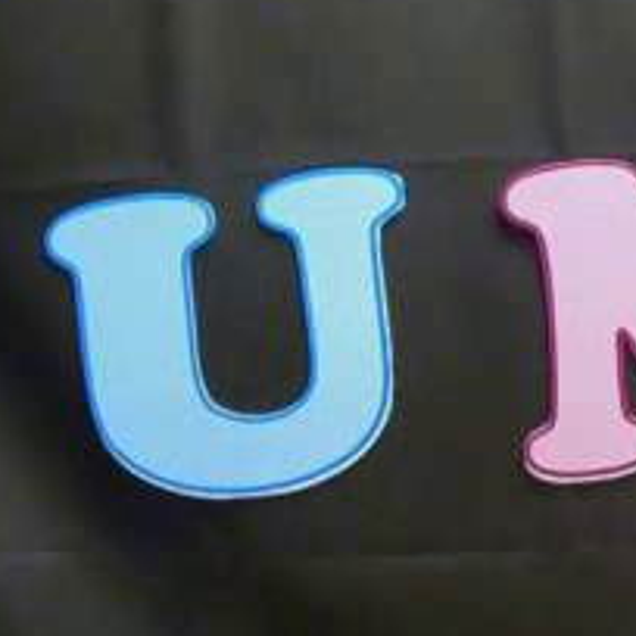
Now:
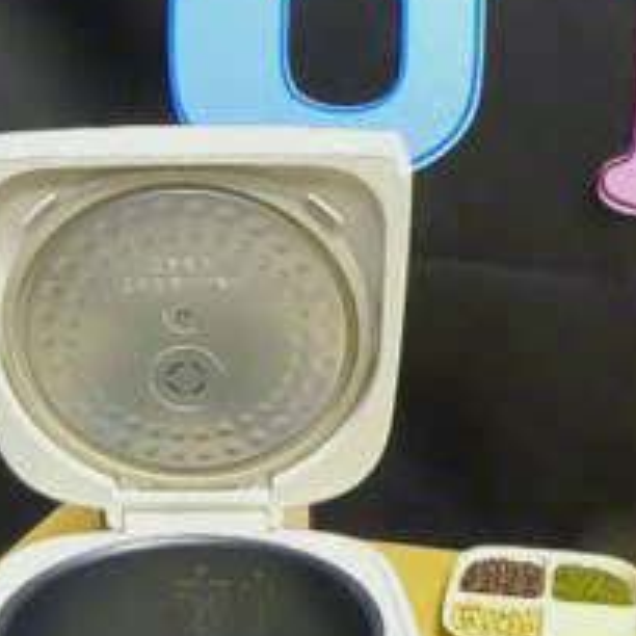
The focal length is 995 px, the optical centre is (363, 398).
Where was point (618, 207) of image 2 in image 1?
[548, 477]
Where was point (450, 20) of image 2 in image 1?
[353, 312]
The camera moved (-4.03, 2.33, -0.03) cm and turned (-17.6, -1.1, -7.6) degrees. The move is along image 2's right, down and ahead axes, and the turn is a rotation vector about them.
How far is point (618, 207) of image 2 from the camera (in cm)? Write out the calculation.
Same point in image 1: (548, 477)
Lens distortion: too large to triangulate
Estimated depth ≈ 84.5 cm
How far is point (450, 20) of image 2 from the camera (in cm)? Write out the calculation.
Same point in image 1: (353, 312)
Lens distortion: too large to triangulate
Estimated depth ≈ 81.2 cm
